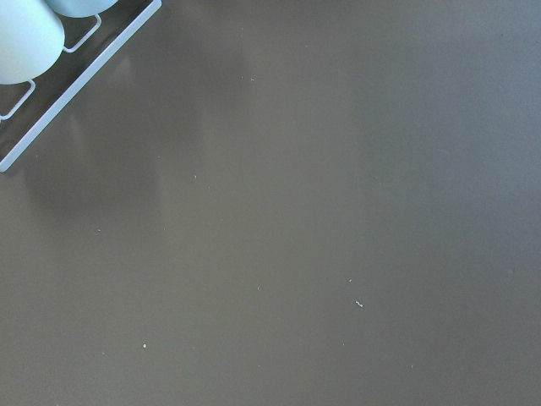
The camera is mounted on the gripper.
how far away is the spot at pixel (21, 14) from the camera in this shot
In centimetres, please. Seen from the camera, the spot at pixel (21, 14) lies at a depth of 26.3 cm.
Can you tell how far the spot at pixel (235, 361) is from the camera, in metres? In this image, the depth of the spot at pixel (235, 361) is roughly 0.373 m.
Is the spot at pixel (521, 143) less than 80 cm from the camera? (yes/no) yes
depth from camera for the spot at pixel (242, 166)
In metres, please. The estimated depth of the spot at pixel (242, 166) from the camera is 0.383 m.
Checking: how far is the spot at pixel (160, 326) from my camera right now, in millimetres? The range from the camera to the spot at pixel (160, 326) is 371 mm.
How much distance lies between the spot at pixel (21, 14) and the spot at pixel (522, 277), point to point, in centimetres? Measured in 3D, the distance from the spot at pixel (21, 14) to the spot at pixel (522, 277) is 48.5 cm.
